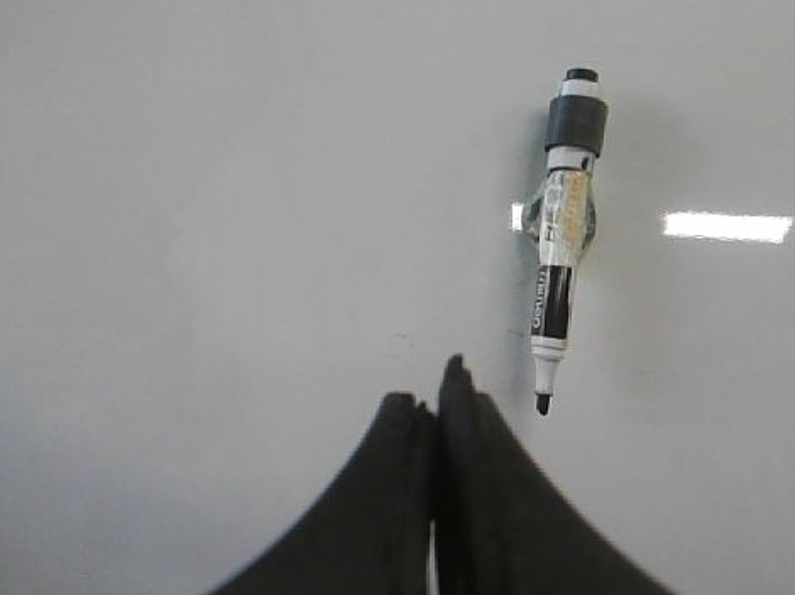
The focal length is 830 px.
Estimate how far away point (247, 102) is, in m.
0.364
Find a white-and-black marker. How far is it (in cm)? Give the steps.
Location: (562, 207)
Edge pixels: (538, 411), (575, 70)
Size in the image = sqrt((575 - 538)^2 + (411 - 70)^2) = 343 px
True size: about 14.0 cm
Distance from the camera = focal length * true size / size in the image = 830 * 14.0 / 343 = 33.9 cm
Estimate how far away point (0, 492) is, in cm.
36.3
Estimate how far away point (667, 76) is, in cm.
35.8
